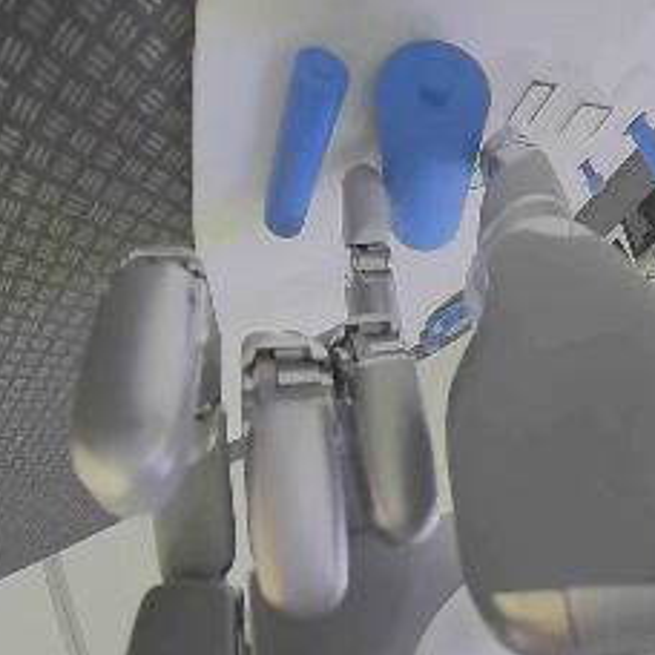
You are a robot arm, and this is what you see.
| the slimmer blue bar at pixel (x=300, y=136) distance from viewpoint | 93 mm |
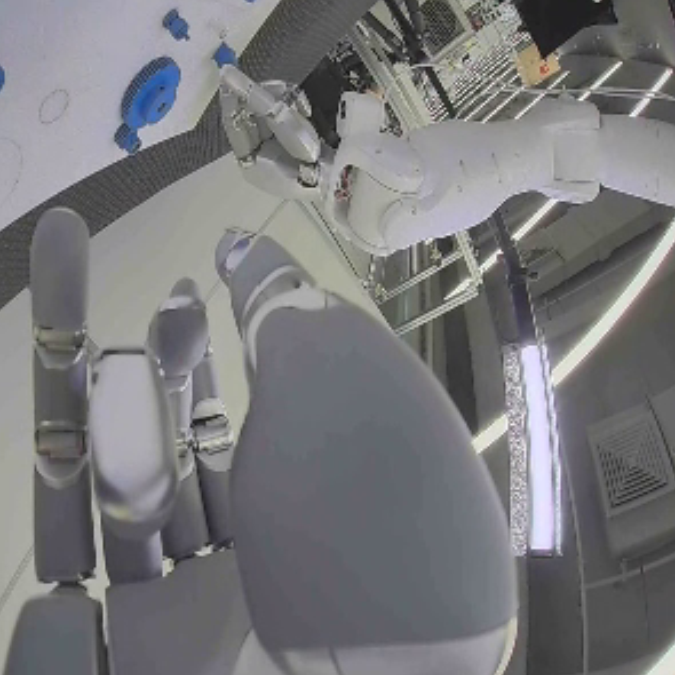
| the spot at (x=143, y=149) distance from viewpoint | 294 mm |
